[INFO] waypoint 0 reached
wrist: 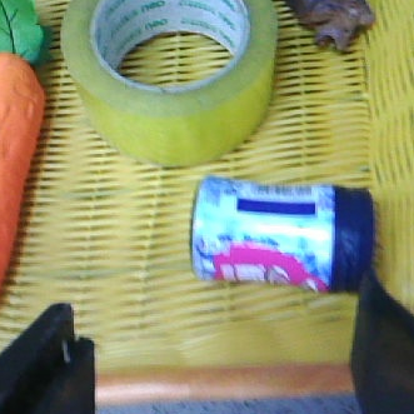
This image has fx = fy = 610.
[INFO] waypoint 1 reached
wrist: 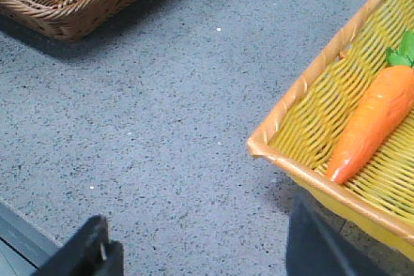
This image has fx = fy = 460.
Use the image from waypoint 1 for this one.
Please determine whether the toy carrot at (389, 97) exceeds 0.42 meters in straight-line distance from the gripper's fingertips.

nope

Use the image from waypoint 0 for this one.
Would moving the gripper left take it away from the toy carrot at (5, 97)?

nope

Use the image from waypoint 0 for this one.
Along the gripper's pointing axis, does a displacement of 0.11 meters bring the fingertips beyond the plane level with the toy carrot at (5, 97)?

nope

